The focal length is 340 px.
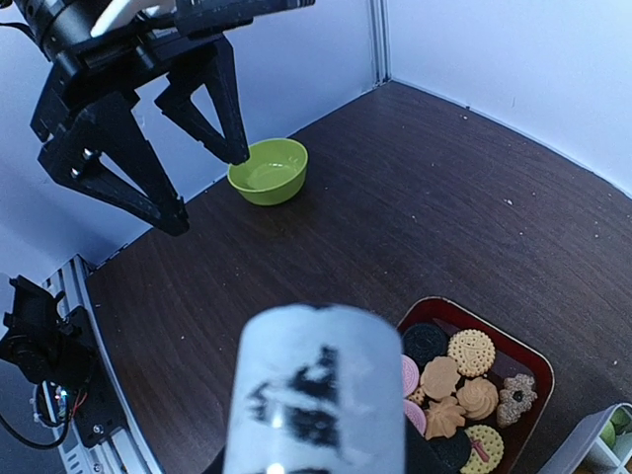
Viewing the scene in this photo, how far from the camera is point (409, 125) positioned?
545 millimetres

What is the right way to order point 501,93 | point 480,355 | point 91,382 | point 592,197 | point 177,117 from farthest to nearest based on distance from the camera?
point 501,93 → point 592,197 → point 91,382 → point 480,355 → point 177,117

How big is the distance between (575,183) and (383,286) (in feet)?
1.173

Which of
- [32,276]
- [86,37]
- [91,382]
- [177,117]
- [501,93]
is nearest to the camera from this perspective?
[86,37]

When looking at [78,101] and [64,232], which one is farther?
[64,232]

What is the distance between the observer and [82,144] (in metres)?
0.113

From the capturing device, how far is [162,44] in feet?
0.441

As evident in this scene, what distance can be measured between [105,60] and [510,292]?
399mm

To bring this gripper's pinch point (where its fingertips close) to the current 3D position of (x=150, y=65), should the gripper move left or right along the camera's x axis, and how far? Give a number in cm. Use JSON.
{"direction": "left", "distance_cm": 8.1}

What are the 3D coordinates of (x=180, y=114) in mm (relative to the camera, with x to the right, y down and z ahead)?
(-94, -80, 200)

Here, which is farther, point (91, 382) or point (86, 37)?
point (91, 382)

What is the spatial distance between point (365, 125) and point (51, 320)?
1.784 feet

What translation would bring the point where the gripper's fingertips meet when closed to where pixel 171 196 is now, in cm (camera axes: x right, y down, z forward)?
(-7.1, -7.2, 5.3)

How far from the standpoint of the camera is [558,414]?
23.5 cm

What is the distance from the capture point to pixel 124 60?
0.124 m

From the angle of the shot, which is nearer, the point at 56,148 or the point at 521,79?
the point at 56,148

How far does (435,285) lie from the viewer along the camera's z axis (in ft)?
1.152

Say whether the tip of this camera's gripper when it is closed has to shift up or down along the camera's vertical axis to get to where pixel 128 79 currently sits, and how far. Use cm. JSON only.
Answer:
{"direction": "up", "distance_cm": 12.9}

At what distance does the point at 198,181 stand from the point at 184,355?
31.4 cm

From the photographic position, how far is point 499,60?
472 mm

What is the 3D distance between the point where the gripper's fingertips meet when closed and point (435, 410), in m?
0.206

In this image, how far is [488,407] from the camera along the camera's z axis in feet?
0.813

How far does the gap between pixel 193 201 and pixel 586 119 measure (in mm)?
650

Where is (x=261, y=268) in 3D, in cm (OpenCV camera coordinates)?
(-7.2, 4.1, 40.1)

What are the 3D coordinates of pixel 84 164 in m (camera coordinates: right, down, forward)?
(-0.112, -0.033, 0.129)

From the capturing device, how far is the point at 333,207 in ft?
1.462

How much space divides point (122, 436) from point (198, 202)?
349 millimetres
